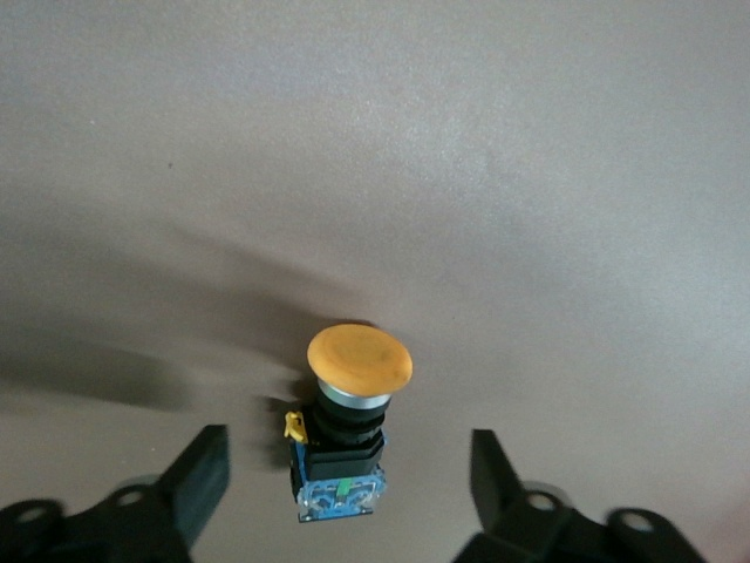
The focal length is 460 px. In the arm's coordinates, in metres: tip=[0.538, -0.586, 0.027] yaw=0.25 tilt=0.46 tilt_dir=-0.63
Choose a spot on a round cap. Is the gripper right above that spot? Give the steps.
Round cap: pixel (358, 358)
Spot straight below the gripper: (344, 442)
Offset right in the picture ≈ 0.007 m
Offset up in the picture ≈ 0.033 m
Picture right, in the arm's axes = (cos(yaw), sin(yaw)) = (cos(0.25), sin(0.25)) = (0.969, 0.247)
Picture up, in the arm's axes = (-sin(yaw), cos(yaw)) = (-0.247, 0.969)
Move = offset right × picture right + offset up × picture up = 0.007 × (0.969, 0.247) + 0.033 × (-0.247, 0.969) = (-0.001, 0.034) m
Target = tip + move = (0.538, -0.586) + (-0.001, 0.034) = (0.537, -0.552) m
Distance to move = √((-0.001)² + 0.034²) = 0.034 m
Lined up (within 0.02 m)? 0.034 ≥ 0.02, so no
